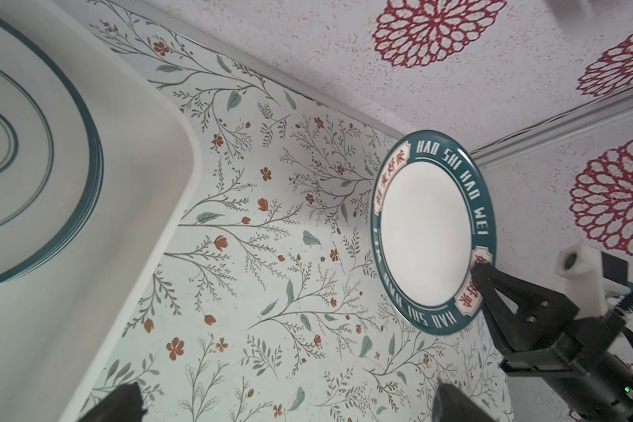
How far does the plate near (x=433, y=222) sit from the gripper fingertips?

10.3 in.

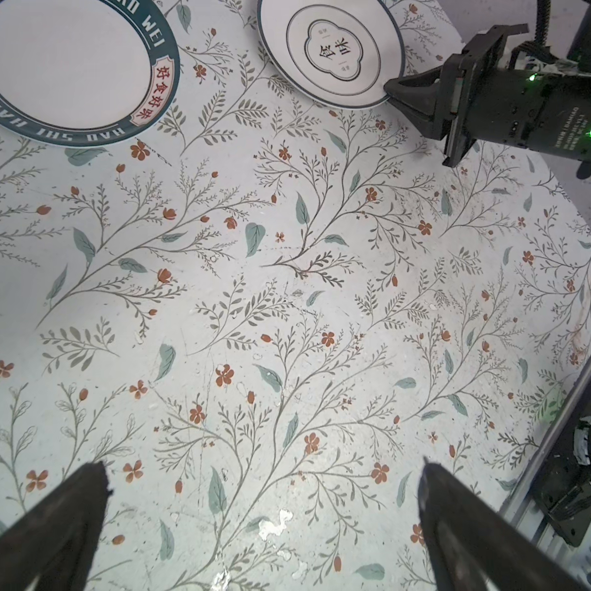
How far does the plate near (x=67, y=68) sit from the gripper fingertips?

13.6 in.

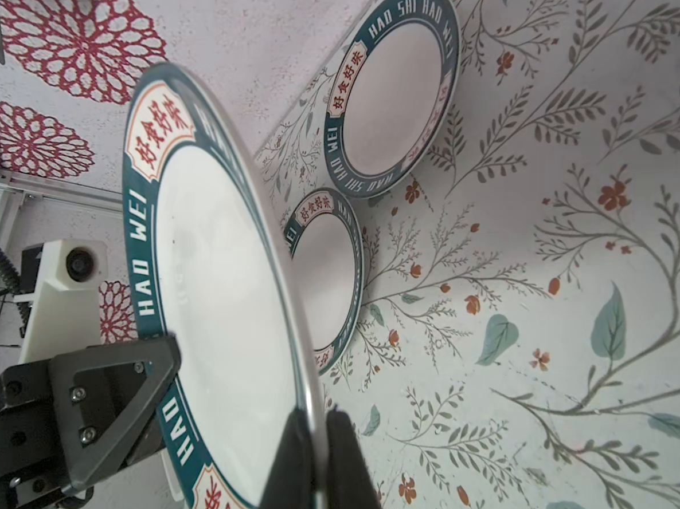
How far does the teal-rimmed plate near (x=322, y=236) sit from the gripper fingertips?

12.7 in.

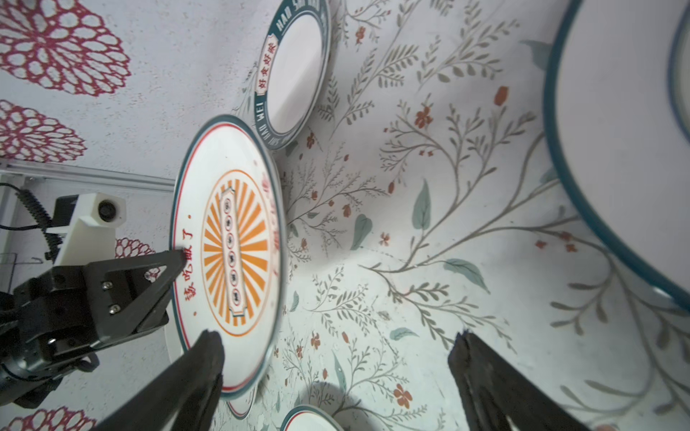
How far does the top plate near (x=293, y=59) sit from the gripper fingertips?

12.4 in.

